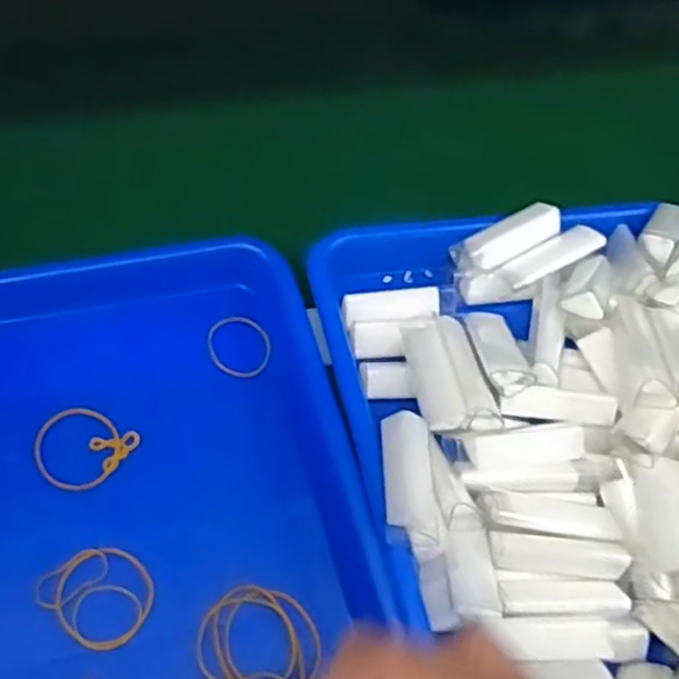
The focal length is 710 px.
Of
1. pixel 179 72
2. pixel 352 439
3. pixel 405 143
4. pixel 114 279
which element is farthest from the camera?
pixel 405 143

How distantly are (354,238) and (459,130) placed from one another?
0.428 meters

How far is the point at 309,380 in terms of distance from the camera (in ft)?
1.297

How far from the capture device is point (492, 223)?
1.482 ft

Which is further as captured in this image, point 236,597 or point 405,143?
point 405,143

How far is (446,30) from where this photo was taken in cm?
76.6

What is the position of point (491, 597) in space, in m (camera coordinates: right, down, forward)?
(0.064, 0.116, 0.338)

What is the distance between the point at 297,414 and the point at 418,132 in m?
0.506

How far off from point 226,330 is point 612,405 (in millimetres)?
206

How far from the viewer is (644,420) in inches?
15.09

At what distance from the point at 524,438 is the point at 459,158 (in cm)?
50.4

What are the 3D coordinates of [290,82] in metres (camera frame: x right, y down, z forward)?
(-0.058, -0.266, 0.754)

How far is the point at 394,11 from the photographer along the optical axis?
755mm

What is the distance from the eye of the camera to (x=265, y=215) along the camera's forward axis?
787 mm

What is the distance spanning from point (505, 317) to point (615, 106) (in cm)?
46.3

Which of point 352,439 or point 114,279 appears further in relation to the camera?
point 114,279

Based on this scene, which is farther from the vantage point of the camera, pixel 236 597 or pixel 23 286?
pixel 23 286

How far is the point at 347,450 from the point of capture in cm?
37.1

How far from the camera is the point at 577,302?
0.414 m

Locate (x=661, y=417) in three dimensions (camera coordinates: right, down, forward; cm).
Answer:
(14.6, 3.8, 38.1)

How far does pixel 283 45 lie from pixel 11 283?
1.519ft

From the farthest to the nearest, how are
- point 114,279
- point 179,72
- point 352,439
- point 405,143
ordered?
point 405,143 → point 179,72 → point 114,279 → point 352,439

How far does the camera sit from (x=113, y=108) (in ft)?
2.206
